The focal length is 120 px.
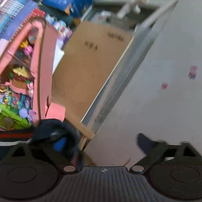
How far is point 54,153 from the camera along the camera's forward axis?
2.72 inches

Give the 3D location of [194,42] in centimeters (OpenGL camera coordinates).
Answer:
(19.6, 13.0, -16.4)

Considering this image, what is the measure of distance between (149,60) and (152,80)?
4.5 centimetres

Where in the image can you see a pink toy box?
(16, 85)

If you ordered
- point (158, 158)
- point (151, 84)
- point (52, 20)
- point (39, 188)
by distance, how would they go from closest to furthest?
point (39, 188) < point (158, 158) < point (151, 84) < point (52, 20)

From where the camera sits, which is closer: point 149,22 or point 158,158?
point 158,158

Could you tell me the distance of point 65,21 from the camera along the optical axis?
0.950 ft

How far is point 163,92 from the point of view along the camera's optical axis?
0.651 ft

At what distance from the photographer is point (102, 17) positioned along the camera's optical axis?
0.917 feet

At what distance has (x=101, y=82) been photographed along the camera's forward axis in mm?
242

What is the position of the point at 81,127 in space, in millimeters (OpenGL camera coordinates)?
(-43, -58, -251)

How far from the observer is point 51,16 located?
250mm

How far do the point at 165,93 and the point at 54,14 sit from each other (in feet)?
1.20

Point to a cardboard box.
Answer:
[89,68]

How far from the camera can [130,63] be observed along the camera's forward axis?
0.23m

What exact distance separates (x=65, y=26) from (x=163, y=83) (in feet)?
1.04

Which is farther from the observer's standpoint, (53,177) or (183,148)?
(183,148)

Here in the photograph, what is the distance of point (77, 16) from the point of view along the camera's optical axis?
301 mm

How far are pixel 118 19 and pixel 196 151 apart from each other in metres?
0.33
